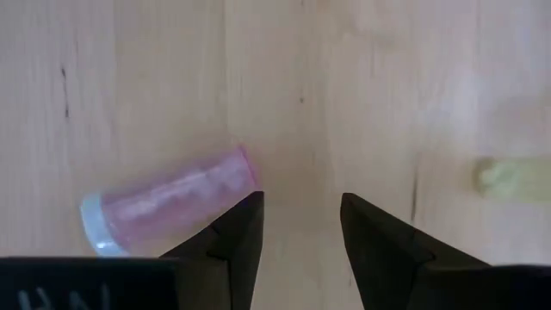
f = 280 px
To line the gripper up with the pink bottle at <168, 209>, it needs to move 5.7 cm to the left.
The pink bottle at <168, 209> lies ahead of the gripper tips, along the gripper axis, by 0.8 cm.
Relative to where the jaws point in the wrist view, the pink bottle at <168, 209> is 0.7 cm down.
